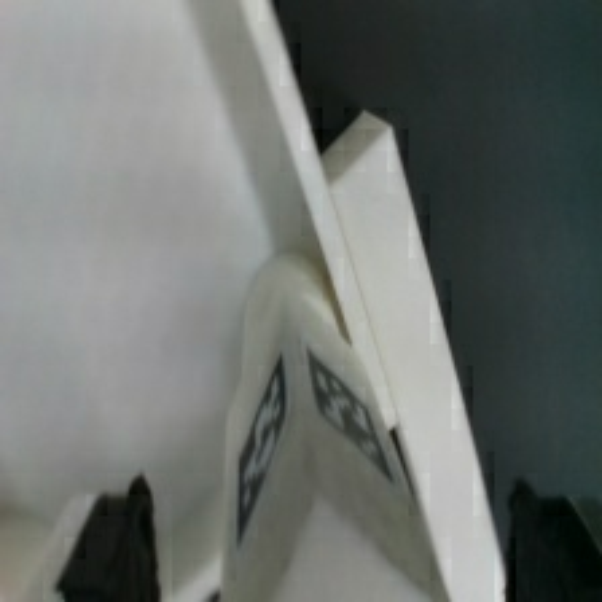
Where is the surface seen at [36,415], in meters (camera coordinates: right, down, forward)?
(-0.095, 0.024, 0.150)

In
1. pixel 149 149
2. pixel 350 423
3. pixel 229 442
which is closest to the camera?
pixel 350 423

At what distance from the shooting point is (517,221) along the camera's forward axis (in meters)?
0.17

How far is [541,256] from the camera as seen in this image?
16.9cm

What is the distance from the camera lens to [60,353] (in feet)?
0.48

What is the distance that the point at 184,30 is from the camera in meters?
0.13

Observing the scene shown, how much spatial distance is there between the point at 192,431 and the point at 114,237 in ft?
0.16

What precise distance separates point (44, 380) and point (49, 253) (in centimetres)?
2.6

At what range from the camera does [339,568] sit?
66mm

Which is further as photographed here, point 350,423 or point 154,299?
point 154,299

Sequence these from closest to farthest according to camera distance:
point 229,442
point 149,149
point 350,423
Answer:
point 350,423
point 229,442
point 149,149

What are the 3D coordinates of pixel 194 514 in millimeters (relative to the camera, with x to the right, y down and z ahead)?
(-42, 46, 161)

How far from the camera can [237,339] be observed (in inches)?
6.09

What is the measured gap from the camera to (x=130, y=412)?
0.508ft

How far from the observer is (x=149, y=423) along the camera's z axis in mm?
157

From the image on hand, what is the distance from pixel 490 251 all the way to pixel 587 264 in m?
0.04

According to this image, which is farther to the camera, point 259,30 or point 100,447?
point 100,447

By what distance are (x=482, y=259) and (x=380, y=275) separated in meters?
0.06

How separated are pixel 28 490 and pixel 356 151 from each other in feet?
0.45

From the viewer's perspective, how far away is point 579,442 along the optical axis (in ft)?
0.62

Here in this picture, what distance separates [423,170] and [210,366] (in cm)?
8.8

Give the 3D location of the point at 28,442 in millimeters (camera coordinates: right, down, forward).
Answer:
(-99, 29, 152)

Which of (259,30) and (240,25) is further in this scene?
(240,25)
